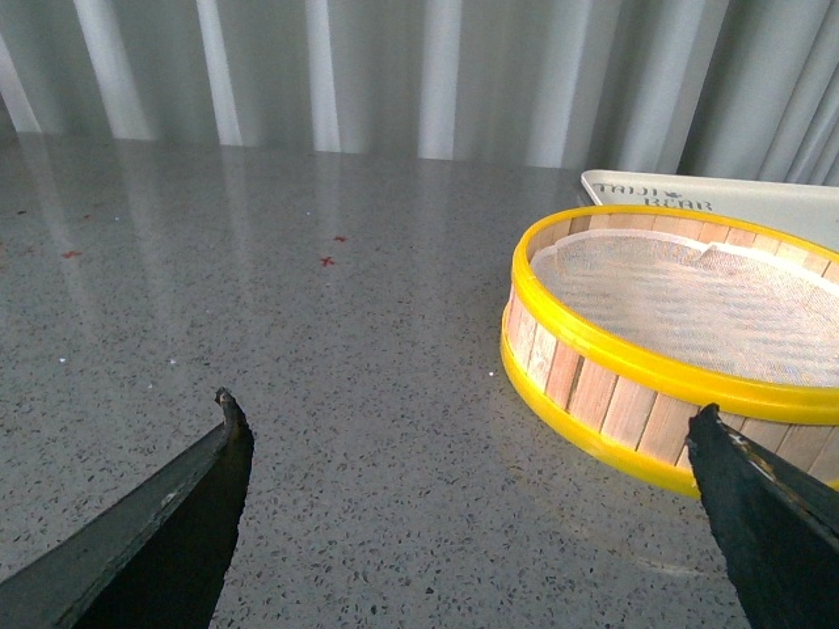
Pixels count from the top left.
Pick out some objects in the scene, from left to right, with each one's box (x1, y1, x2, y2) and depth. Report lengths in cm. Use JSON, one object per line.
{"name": "round yellow-rimmed wooden tray", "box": [501, 206, 839, 497], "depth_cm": 23.7}
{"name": "white rectangular box", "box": [581, 170, 839, 250], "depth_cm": 63.3}

